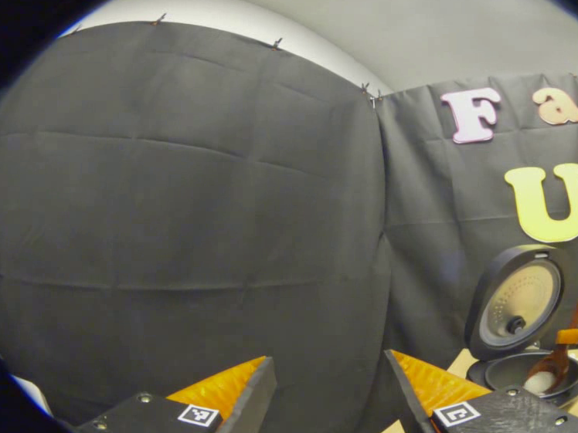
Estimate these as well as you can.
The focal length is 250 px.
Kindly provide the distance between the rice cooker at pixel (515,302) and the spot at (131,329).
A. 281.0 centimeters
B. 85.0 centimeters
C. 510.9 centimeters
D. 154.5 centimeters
B
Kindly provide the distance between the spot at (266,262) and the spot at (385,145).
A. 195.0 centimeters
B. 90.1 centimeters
B
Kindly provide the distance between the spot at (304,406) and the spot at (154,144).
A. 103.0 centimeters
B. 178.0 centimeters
A
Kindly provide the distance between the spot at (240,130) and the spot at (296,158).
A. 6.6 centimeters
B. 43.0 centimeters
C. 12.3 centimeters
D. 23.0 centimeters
D
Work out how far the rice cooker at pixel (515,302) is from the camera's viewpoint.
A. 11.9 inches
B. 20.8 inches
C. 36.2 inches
A
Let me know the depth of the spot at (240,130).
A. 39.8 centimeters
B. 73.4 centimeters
B
